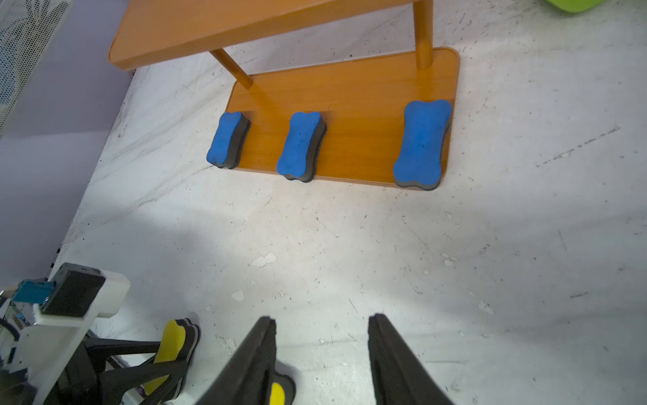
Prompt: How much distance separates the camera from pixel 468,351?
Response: 6.6 inches.

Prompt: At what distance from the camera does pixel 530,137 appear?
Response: 7.3 inches.

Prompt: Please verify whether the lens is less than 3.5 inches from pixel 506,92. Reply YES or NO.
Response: NO.

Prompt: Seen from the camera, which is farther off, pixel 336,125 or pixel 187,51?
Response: Pixel 336,125.

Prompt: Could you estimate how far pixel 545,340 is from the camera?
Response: 6.0 inches.

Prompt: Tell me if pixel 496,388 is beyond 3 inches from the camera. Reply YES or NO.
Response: YES.

